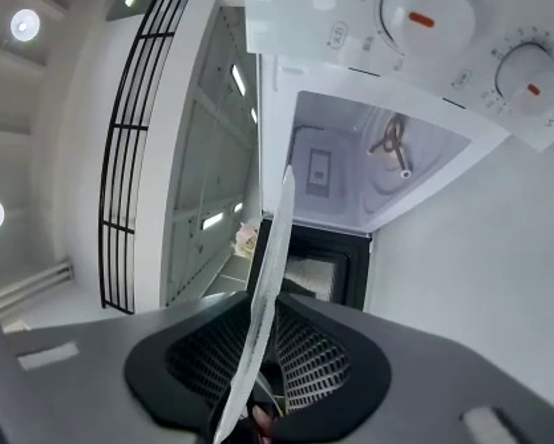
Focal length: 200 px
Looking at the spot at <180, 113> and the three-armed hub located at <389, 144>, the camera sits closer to the three-armed hub located at <389, 144>.
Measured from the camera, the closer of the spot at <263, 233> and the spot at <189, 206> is the spot at <263, 233>.
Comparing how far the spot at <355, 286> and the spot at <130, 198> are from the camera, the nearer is the spot at <355, 286>.
